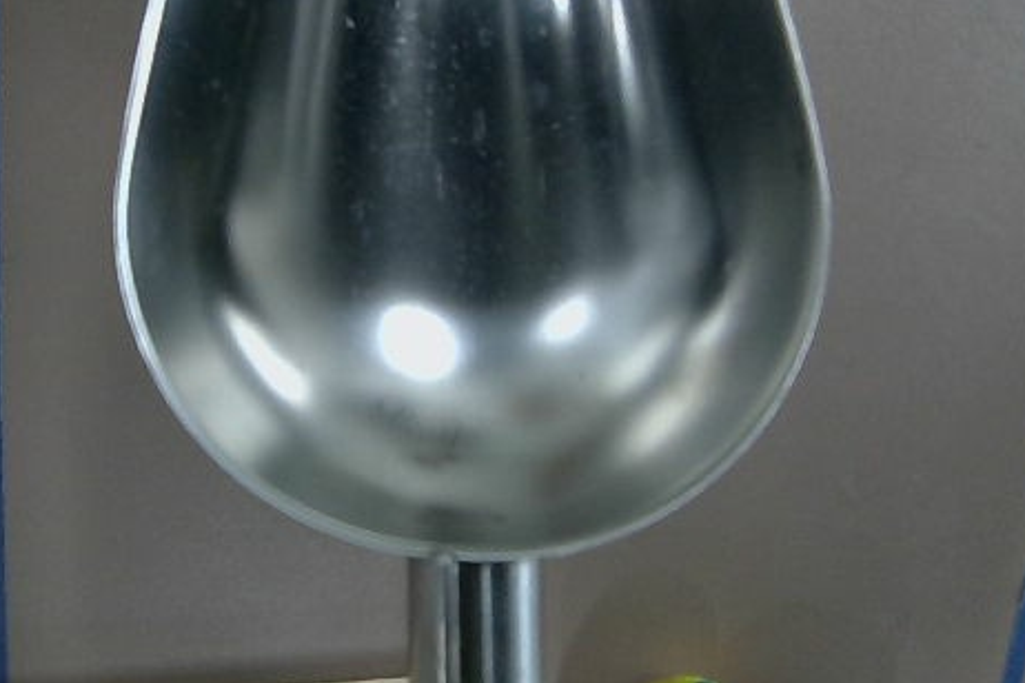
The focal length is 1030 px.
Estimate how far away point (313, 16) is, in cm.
17.6
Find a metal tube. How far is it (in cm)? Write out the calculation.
Position in the image: (475, 637)
Endpoints: (411, 658), (538, 658)
Span in the image = 538 - 411 = 127 px
True span ~ 1.6 cm
Depth = focal length * true span / span in the image = 1030 * 1.6 / 127 = 13.0 cm
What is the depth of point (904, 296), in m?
0.377
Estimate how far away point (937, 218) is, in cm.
37.2
